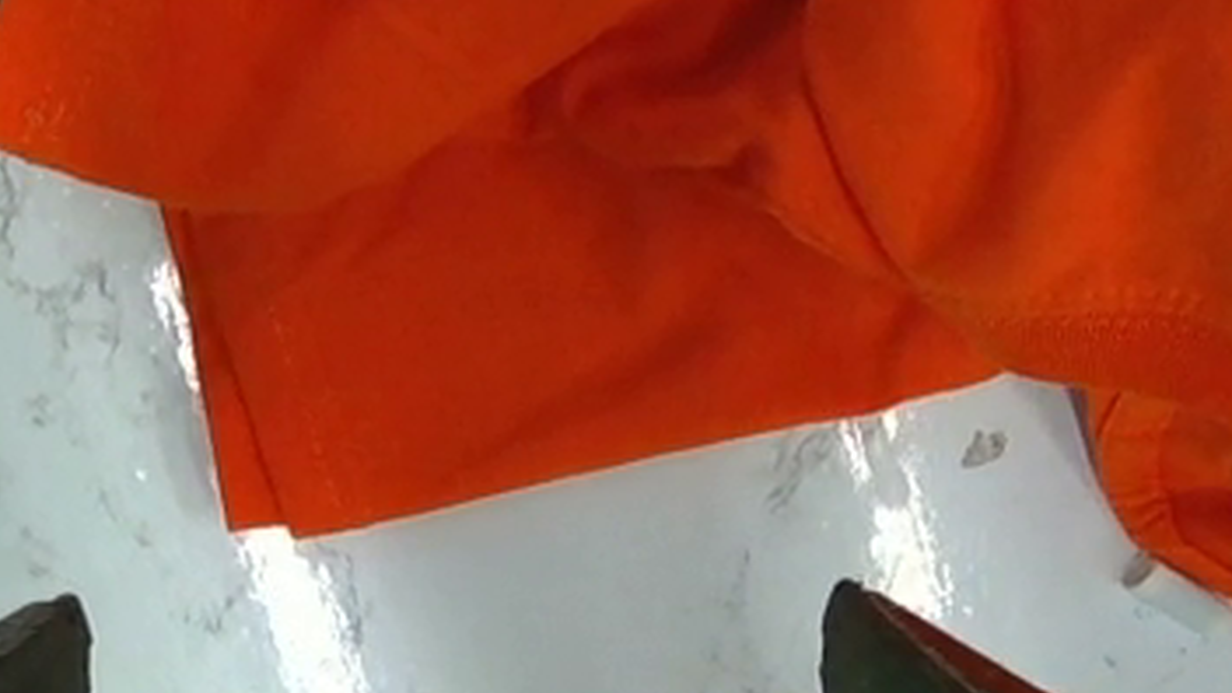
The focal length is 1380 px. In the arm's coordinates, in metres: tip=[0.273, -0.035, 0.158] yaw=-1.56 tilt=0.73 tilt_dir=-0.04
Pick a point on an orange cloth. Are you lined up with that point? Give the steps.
Orange cloth: at (610, 78)
Where the gripper would land if lowered vertically: (426, 427)
Gap right in the picture ≈ 0.036 m
Gap up in the picture ≈ 0.070 m
Picture right, in the arm's axes = (cos(yaw), sin(yaw)) = (cos(-1.56), sin(-1.56)) = (0.011, -1.000)
Picture up, in the arm's axes = (-sin(yaw), cos(yaw)) = (1.000, 0.011)
Move = gap right * picture right + gap up * picture up = 0.036 * (0.011, -1.000) + 0.070 * (1.000, 0.011) = (0.070, -0.035) m
Target = tip + move = (0.273, -0.035) + (0.070, -0.035) = (0.343, -0.070) m
Distance to move = sqrt(0.070^2 + (-0.035)^2) = 0.078 m
Lined up (within 0.02 m)? 0.078 >= 0.02, so no
